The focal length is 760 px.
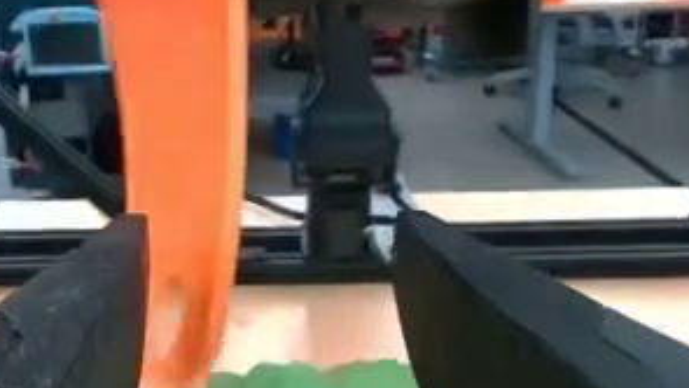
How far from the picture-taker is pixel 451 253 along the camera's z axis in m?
0.094

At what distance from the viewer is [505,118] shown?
11.861 ft

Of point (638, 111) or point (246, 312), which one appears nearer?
point (246, 312)

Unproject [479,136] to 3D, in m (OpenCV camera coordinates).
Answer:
(0.556, -0.252, 3.377)

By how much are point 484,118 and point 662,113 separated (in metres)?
0.784

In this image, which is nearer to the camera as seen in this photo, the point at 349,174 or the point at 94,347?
the point at 94,347

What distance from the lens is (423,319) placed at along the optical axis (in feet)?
0.326

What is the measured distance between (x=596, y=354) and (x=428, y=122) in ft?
11.509

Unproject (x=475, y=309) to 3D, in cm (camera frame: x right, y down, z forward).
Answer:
(1.3, 1.2, 8.6)

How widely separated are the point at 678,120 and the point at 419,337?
3826 millimetres

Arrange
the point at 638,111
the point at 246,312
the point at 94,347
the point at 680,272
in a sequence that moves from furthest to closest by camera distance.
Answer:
the point at 638,111 > the point at 680,272 > the point at 246,312 > the point at 94,347

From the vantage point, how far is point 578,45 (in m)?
4.197

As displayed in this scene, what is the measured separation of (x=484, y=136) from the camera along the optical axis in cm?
337.7

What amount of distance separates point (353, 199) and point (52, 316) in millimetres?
590

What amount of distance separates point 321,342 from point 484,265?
50.4 cm

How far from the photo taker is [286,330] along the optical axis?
23.42 inches

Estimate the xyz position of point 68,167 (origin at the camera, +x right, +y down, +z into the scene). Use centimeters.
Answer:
(-24.9, -2.3, 65.6)

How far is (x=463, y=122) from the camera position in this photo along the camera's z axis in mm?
3545

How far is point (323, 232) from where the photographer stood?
2.178ft

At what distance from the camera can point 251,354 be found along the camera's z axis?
56.7cm

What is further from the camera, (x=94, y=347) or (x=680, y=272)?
(x=680, y=272)

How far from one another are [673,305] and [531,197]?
0.213 m

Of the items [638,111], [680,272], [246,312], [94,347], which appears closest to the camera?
[94,347]
